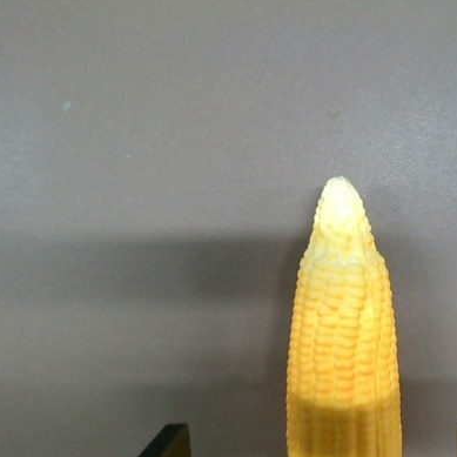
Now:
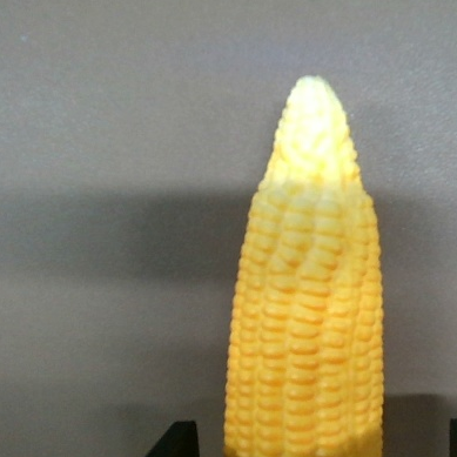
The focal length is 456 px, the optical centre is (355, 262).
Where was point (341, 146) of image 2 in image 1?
[360, 223]
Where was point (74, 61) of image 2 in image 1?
[161, 171]
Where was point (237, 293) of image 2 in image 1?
[294, 330]
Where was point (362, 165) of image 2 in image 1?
[374, 229]
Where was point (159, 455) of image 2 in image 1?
on the gripper
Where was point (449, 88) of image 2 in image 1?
[434, 174]
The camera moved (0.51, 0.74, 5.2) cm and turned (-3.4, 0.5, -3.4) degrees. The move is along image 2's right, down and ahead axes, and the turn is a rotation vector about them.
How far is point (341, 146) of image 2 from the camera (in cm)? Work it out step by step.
In image 1: (360, 223)
Lens distortion: small
With the camera's turn undone = (360, 223) rotated by (3.4, -0.5, 3.4) degrees = (359, 196)
Shift in y = 196 - 146 = 50 px
Pixels from centre = 196 - 262 = -66 px
Depth = (focal length * move down - pixels from centre * move ahead) / shift = (456 * 0.74 - (-66) * 5.2) / 50 = (337.44 - (-343.2)) / 50 = 680.64 / 50 = 13.6 cm
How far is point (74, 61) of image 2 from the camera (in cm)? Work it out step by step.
In image 1: (161, 171)
Lens distortion: small
With the camera's turn undone = (161, 171) rotated by (3.4, -0.5, 3.4) degrees = (160, 130)
Shift in x = 160 - 74 = 86 px
Pixels from centre = 160 - 355 = -195 px
Depth = (focal length * move right - pixels from centre * move ahead) / shift = (456 * 0.51 - (-195) * 5.2) / 86 = (232.56 - (-1014)) / 86 = 1246.56 / 86 = 14.5 cm
